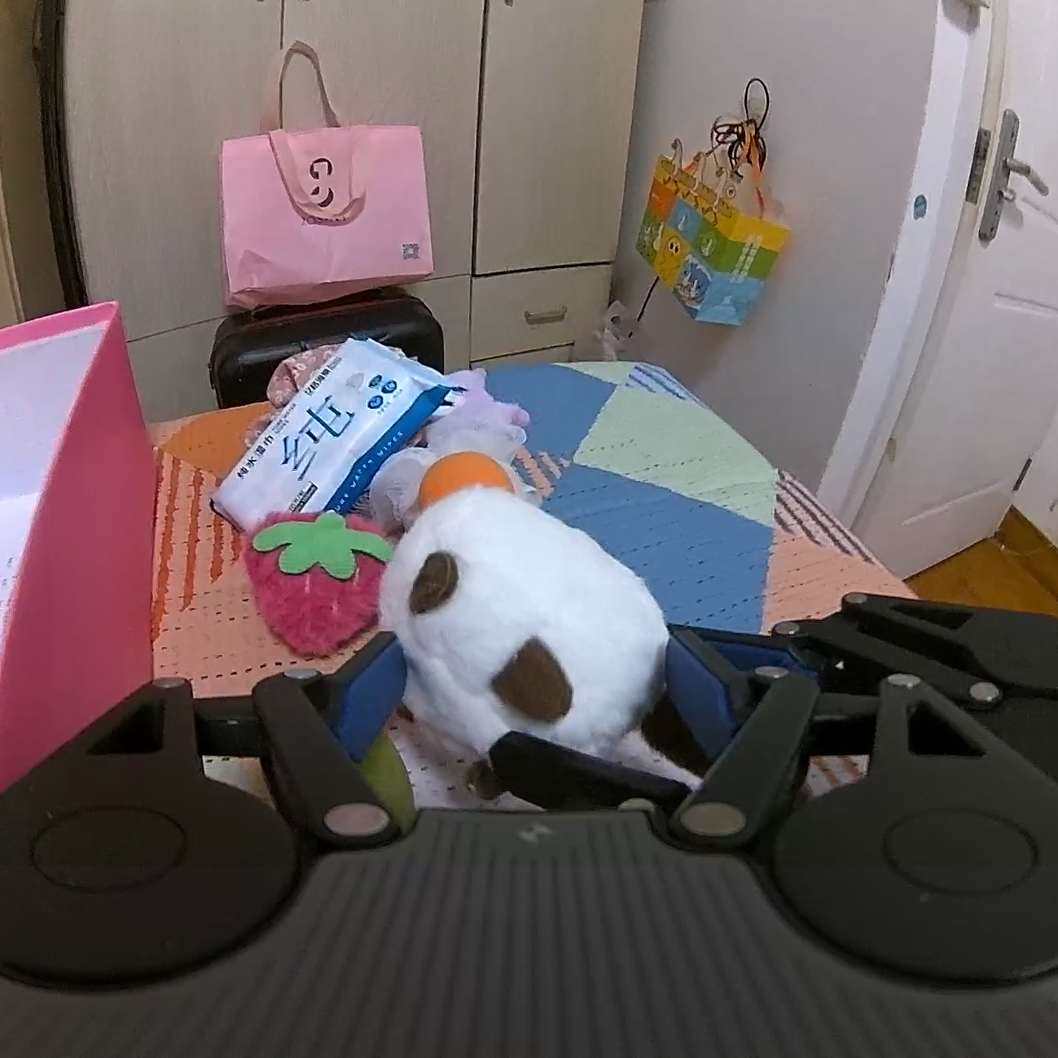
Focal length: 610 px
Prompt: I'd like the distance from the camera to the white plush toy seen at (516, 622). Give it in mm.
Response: I'd say 142 millimetres.

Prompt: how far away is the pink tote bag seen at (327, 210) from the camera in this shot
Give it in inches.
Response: It's roughly 30.8 inches from the lens.

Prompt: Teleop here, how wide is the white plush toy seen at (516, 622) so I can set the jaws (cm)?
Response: It's about 7.6 centimetres across.

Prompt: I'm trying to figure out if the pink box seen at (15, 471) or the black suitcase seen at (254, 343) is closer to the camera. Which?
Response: The pink box sits closer.

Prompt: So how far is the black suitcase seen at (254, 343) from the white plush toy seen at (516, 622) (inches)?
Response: I get 31.2 inches.

